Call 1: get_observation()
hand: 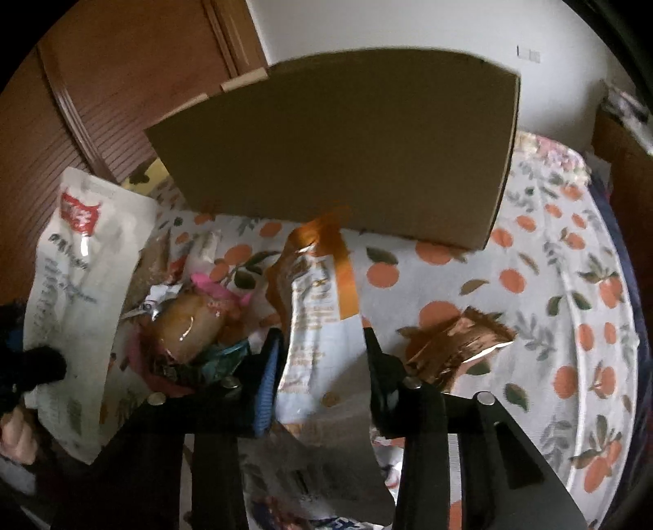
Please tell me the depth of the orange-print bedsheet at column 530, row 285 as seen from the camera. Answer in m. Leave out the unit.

0.127

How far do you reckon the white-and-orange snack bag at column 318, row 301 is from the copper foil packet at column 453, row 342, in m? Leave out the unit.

0.070

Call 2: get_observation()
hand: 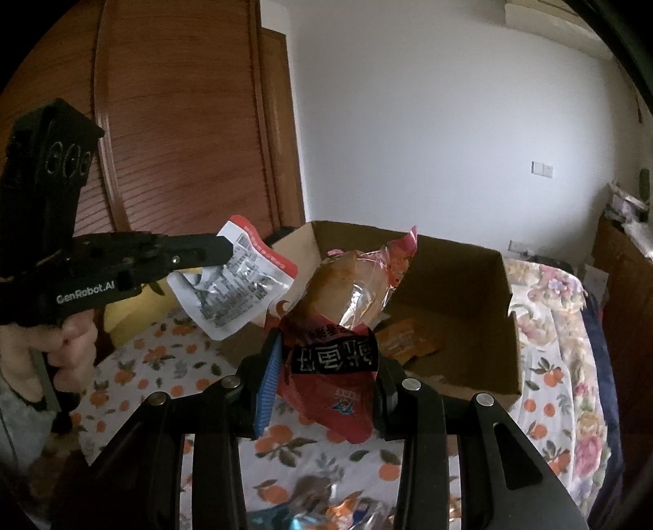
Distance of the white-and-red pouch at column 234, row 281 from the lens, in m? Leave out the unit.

0.165

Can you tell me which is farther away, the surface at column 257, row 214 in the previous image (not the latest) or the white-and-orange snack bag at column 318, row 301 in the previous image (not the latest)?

surface at column 257, row 214 in the previous image (not the latest)

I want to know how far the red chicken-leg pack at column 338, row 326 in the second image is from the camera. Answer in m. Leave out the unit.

0.097

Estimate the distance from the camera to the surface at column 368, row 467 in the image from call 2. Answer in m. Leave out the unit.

0.185

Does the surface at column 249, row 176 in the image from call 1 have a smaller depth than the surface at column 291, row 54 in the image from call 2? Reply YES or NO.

YES.

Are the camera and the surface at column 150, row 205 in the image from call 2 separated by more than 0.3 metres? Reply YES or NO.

YES.

